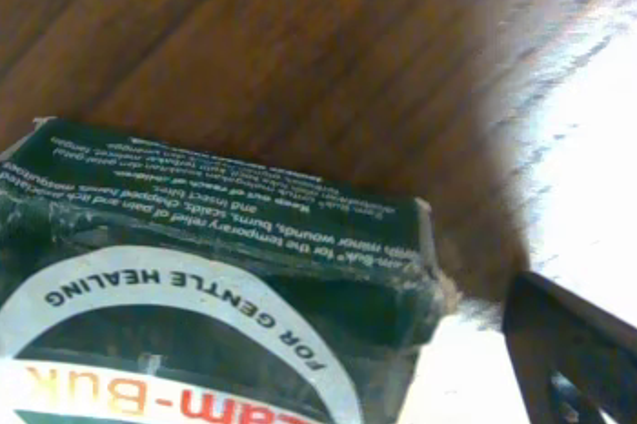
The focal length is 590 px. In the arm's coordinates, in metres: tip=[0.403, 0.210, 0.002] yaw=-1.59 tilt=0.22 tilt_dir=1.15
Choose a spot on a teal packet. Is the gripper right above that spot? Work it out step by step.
Teal packet: pixel (208, 293)
Going straight down, the gripper lands at: (231, 343)
Error right in the picture ≈ 0.000 m
Error up in the picture ≈ 0.019 m
Picture right, in the arm's axes = (cos(yaw), sin(yaw)) = (cos(-1.59), sin(-1.59)) = (-0.019, -1.000)
Picture up, in the arm's axes = (-sin(yaw), cos(yaw)) = (1.000, -0.019)
Move = error right × picture right + error up × picture up = 0.000 × (-0.019, -1.000) + 0.019 × (1.000, -0.019) = (0.019, 0.000) m
Goal = tip + move = (0.403, 0.210) + (0.019, 0.000) = (0.422, 0.210) m
Length of the move = √(0.019² + 0.000²) = 0.019 m
Lined up (within 0.02 m)? 0.019 < 0.02, so yes
